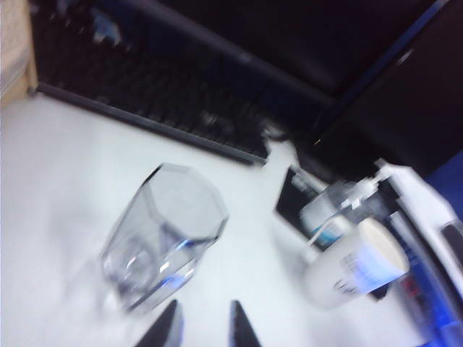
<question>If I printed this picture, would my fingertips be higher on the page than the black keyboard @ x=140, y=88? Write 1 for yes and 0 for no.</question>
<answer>0.</answer>
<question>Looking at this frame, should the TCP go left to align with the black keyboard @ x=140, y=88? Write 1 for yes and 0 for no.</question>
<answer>1</answer>
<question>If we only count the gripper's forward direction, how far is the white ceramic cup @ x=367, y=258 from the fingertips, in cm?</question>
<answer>Roughly 25 centimeters ahead of the tips.</answer>
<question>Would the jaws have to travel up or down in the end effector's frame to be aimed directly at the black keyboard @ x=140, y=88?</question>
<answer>Go down.</answer>
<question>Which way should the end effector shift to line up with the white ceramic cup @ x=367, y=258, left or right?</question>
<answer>Right, as far as I can tell.</answer>
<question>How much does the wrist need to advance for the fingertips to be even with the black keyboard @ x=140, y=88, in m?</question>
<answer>About 0.41 meters.</answer>
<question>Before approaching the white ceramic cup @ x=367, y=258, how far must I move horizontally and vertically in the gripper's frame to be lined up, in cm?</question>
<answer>It's 17 centimeters right and 22 centimeters down.</answer>
